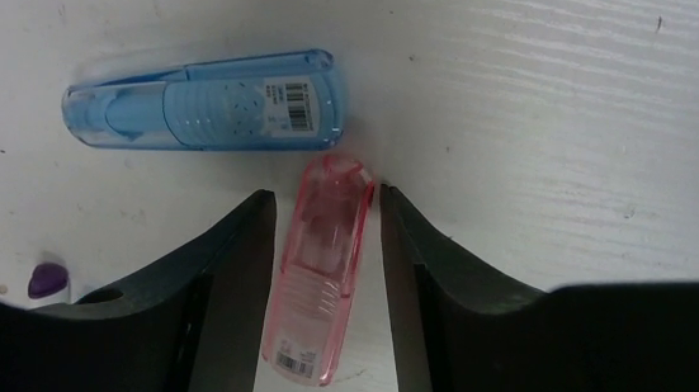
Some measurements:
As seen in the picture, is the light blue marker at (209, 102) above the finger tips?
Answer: yes
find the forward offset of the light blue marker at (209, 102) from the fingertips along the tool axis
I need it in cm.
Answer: 1.2 centimetres
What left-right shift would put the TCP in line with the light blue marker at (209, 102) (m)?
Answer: 0.031 metres to the left
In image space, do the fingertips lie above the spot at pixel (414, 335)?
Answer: yes
